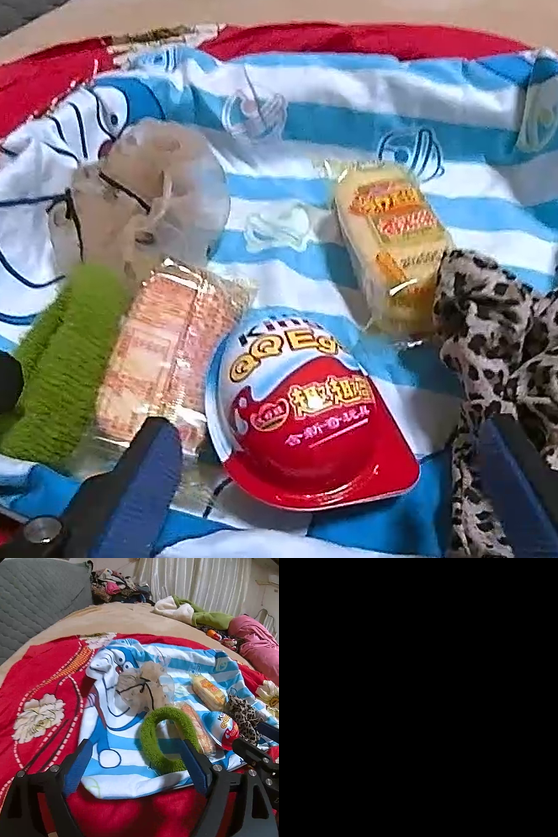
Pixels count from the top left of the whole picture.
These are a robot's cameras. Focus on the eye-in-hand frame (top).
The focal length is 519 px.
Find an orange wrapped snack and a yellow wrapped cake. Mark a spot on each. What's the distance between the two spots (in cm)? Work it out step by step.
Orange wrapped snack: pixel (162, 365), depth ~ 16.1 cm
Yellow wrapped cake: pixel (394, 239), depth ~ 19.5 cm
Gap across the image ~ 9.0 cm
Depth gap = 19.5 - 16.1 = 3.4 cm
Distance = sqrt(gap across the image**2 + depth gap**2) = sqrt(9.0**2 + 3.4**2) = 9.6 cm
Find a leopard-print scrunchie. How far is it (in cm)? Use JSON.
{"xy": [532, 374], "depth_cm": 14.2}
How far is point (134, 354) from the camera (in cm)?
16.1
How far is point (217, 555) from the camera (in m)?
0.119
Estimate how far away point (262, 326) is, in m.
0.153
